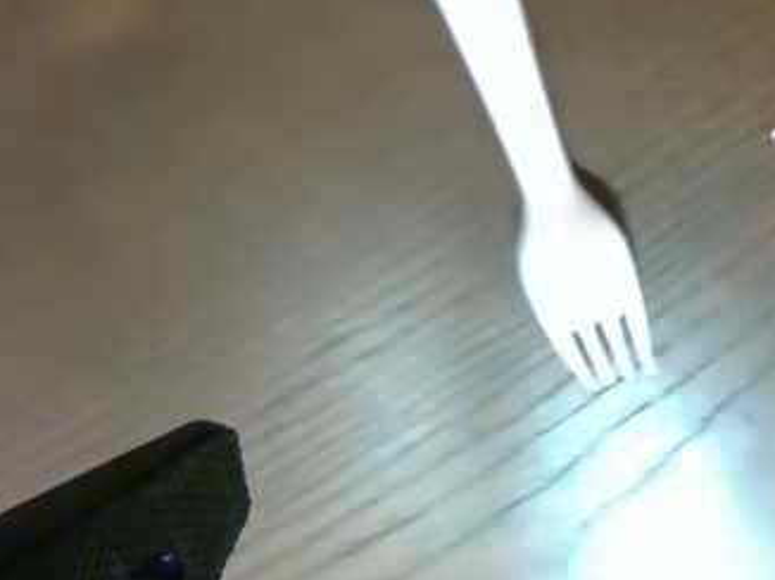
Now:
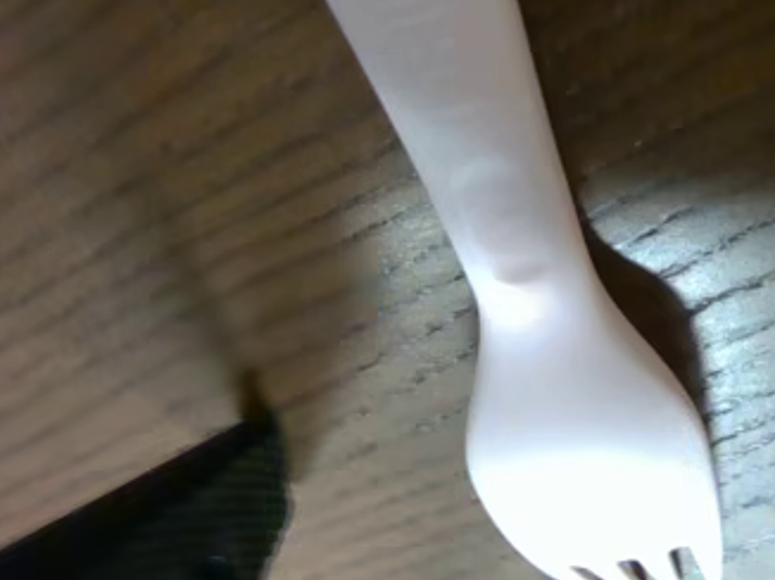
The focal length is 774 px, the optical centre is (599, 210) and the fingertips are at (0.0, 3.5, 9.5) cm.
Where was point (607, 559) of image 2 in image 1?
[588, 324]
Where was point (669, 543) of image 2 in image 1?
[618, 312]
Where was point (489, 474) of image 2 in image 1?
[530, 266]
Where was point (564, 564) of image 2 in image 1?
[567, 331]
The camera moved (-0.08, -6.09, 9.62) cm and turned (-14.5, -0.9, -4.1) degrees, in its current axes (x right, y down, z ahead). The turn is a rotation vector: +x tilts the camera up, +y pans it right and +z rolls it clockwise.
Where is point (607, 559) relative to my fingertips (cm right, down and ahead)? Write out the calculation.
Same point in image 1: (588, 324)
Lens distortion: small
Without the rotation = (588, 324) rotated by (14.5, 0.9, 4.1) degrees = (599, 127)
Disparity in y = 127 - 559 = -432 px
Pixels from centre = 127 - 210 = -83 px
Depth = (focal length × move down - pixels from centre × move ahead) / disparity = (774 × (-6.09) - (-83) × 9.62) / (-432) = (-4713.66 - (-798.46)) / (-432) = -3915.2 / (-432) = 9.1 cm
Right of the camera = (x - centre x) × depth / focal length = (607 - 599) × 9.1 / 774 = 0.1 cm
Down from the camera = (y - centre y) × depth / focal length = (559 - 210) × 9.1 / 774 = 4.1 cm
Offset = (right, down, depth) - fingertips = (0.1, 4.1, 9.1) - (0.0, 3.5, 9.5) = (0.1, 0.6, -0.4) cm
Between the fingers? yes
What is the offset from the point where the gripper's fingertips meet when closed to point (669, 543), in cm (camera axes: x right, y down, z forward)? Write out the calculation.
Same point in image 1: (618, 312)
Lens distortion: small
Without the rotation = (618, 312) rotated by (14.5, 0.9, 4.1) degrees = (630, 117)
Disparity in y = 117 - 543 = -426 px
Pixels from centre = 117 - 210 = -93 px
Depth = (focal length × move down - pixels from centre × move ahead) / disparity = (774 × (-6.09) - (-93) × 9.62) / (-426) = (-4713.66 - (-894.66)) / (-426) = -3819 / (-426) = 9.0 cm
Right of the camera = (x - centre x) × depth / focal length = (669 - 599) × 9.0 / 774 = 0.8 cm
Down from the camera = (y - centre y) × depth / focal length = (543 - 210) × 9.0 / 774 = 3.9 cm
Offset = (right, down, depth) - fingertips = (0.8, 3.9, 9.0) - (0.0, 3.5, 9.5) = (0.8, 0.4, -0.5) cm
Between the fingers? yes
